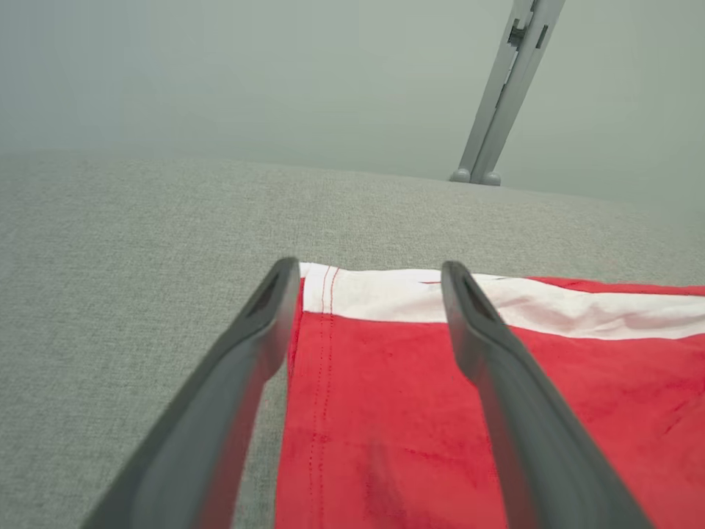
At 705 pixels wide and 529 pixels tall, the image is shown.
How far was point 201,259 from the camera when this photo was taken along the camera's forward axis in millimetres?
232

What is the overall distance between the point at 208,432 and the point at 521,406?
5.5 cm

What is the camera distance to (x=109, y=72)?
0.530 meters

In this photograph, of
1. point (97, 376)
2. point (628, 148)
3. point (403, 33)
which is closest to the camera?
point (97, 376)

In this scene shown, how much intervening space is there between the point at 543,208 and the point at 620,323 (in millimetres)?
170

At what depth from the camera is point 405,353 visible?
0.624 ft

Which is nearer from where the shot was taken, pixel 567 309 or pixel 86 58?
pixel 567 309

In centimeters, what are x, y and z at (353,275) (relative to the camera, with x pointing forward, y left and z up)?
(21.3, -0.1, -0.7)

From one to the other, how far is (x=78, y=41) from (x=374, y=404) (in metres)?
0.658

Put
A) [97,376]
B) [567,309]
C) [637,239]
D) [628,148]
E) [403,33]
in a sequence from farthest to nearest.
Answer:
1. [628,148]
2. [403,33]
3. [637,239]
4. [567,309]
5. [97,376]

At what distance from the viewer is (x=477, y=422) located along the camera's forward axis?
167 mm

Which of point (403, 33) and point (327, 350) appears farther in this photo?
point (403, 33)

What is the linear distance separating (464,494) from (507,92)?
0.609 m

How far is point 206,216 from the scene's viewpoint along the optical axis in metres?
0.267

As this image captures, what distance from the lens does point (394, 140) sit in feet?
2.041

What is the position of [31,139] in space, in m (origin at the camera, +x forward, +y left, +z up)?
(0.595, 0.553, 0.214)

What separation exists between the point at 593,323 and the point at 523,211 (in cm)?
15.6

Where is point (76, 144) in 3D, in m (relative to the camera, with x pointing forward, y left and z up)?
(0.601, 0.476, 0.207)

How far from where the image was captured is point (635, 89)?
568 mm

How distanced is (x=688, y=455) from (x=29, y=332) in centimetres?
33.7

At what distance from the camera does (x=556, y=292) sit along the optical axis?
21.8 cm

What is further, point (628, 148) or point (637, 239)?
point (628, 148)

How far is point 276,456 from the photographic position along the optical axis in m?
0.154
